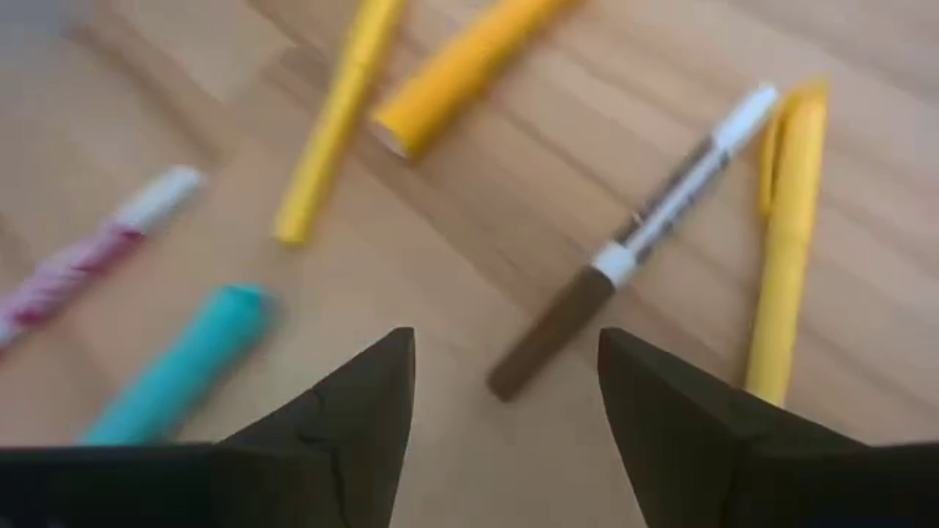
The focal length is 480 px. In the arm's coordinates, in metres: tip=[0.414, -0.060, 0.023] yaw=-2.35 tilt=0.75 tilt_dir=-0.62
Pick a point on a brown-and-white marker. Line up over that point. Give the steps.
Brown-and-white marker: pixel (644, 233)
Spot straight below the gripper: (518, 372)
Offset right in the image: about 0.041 m
Offset up in the image: about 0.042 m
Image right, in the arm's axes = (cos(yaw), sin(yaw)) = (cos(-2.35), sin(-2.35)) = (-0.703, -0.711)
Image up, in the arm's axes = (-sin(yaw), cos(yaw)) = (0.711, -0.703)
Move = offset right * image right + offset up * image up = 0.041 * (-0.703, -0.711) + 0.042 * (0.711, -0.703) = (0.001, -0.059) m
New position = tip + move = (0.414, -0.060) + (0.001, -0.059) = (0.415, -0.119) m
Length of the move = sqrt(0.001^2 + (-0.059)^2) = 0.059 m
Lined up before the move (within 0.02 m)? 0.059 >= 0.02, so no
